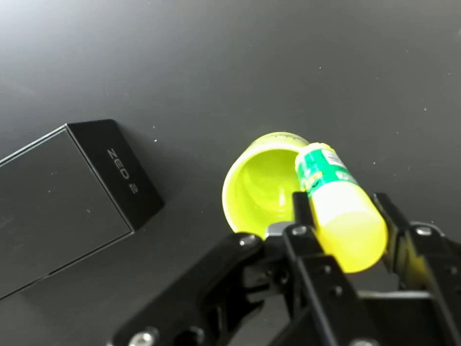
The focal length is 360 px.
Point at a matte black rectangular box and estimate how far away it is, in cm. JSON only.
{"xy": [66, 195], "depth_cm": 28.6}
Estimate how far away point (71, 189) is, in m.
0.285
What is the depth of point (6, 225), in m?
0.293
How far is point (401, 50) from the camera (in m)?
0.330
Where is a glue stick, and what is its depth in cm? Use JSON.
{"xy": [350, 224], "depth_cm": 14.5}
